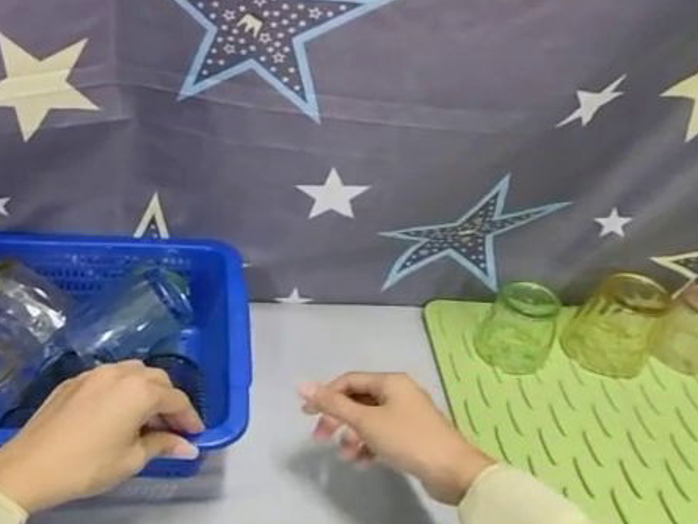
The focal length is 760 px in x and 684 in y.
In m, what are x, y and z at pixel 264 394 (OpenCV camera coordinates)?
(-0.082, 0.139, 0.726)

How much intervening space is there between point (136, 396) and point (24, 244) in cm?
33.5

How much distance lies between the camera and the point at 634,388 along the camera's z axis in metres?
0.81

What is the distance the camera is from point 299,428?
69.7 centimetres

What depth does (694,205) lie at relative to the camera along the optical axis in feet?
2.65

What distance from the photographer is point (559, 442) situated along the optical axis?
736 millimetres

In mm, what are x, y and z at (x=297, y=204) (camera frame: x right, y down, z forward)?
(-50, -59, 711)

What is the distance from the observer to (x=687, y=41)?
2.249 ft

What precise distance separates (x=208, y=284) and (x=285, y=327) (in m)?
0.10

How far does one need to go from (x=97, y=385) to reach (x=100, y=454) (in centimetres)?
4.8

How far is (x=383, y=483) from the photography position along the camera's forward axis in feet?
2.17

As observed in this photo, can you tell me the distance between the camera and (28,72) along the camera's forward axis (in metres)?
0.58

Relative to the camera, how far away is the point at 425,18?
1.909 feet

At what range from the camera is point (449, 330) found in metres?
0.84

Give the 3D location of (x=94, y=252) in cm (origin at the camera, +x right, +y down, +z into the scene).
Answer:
(-25.5, -1.0, 73.5)

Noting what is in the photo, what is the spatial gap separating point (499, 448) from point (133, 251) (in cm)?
39.6
